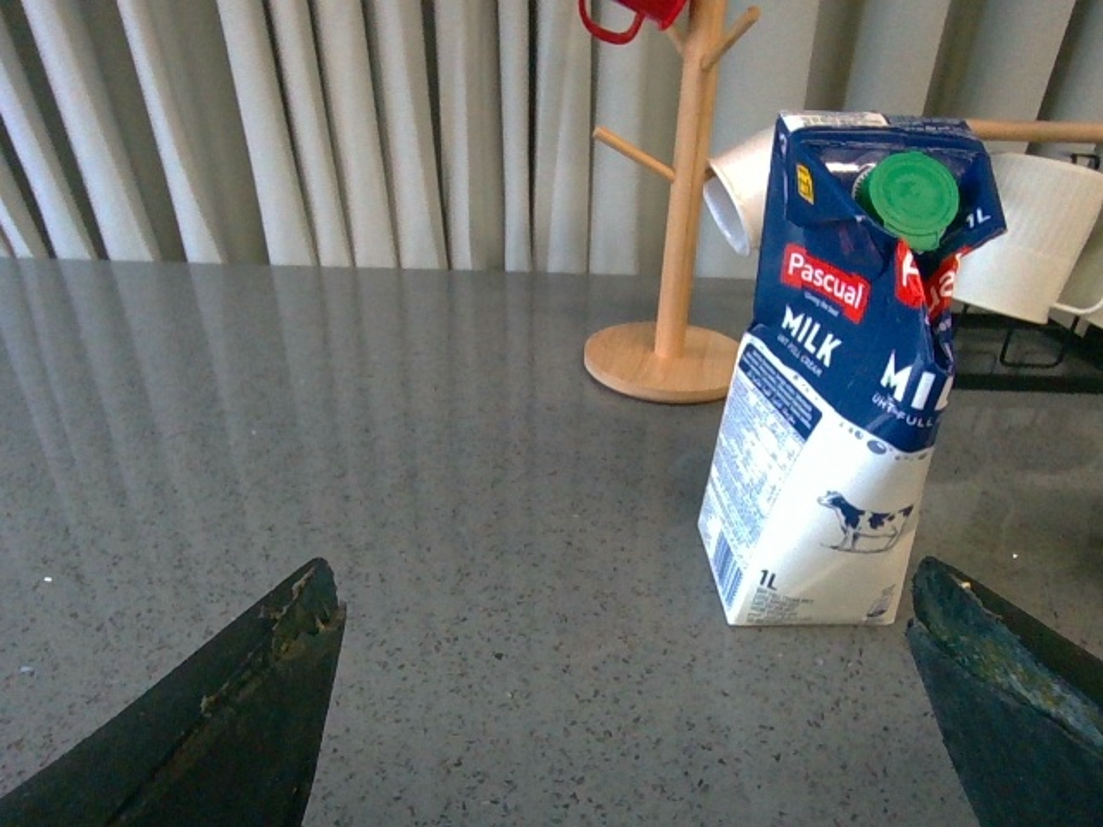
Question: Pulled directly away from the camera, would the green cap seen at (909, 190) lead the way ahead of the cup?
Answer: no

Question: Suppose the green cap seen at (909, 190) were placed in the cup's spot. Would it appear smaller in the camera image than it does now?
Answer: yes

